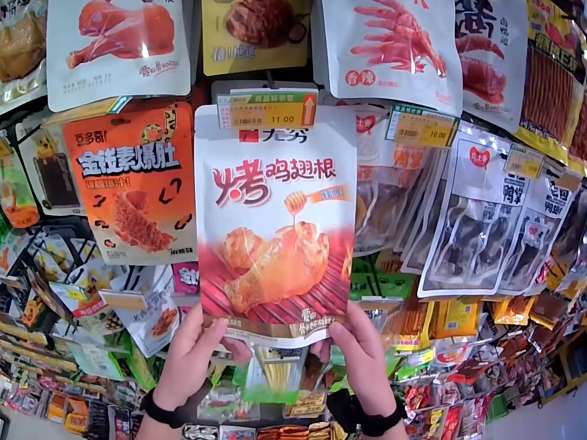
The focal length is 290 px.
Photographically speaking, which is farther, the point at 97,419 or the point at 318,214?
the point at 97,419

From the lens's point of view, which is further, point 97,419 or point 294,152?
point 97,419

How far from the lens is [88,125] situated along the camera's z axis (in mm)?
280

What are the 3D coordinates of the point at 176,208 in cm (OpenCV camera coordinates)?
(-16.3, -1.8, 38.5)

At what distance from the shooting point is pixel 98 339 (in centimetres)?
62.4

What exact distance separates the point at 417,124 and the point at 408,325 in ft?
1.87

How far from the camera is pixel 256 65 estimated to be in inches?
13.01

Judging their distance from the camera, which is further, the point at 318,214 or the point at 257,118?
the point at 318,214

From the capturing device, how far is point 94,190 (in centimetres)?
32.5

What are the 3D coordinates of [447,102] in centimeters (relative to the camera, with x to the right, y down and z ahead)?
(17.9, -13.3, 27.7)

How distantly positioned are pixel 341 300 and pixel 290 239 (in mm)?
88

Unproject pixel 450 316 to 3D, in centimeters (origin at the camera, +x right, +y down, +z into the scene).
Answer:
(42.6, 24.3, 66.1)

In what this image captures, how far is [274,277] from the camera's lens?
0.887 ft

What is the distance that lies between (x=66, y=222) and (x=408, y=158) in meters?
0.76

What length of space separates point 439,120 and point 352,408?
0.35 meters

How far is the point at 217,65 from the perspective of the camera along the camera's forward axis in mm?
294

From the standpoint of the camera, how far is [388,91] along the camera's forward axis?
245 millimetres

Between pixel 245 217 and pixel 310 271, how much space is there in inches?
3.21

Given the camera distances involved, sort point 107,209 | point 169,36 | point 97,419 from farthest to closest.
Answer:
point 97,419, point 107,209, point 169,36

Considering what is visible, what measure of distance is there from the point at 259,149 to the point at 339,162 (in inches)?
3.27

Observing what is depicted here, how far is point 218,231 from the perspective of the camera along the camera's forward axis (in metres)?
0.28

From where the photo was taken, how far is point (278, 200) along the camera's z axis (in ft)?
0.92

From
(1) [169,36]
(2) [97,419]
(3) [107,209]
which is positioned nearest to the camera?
(1) [169,36]
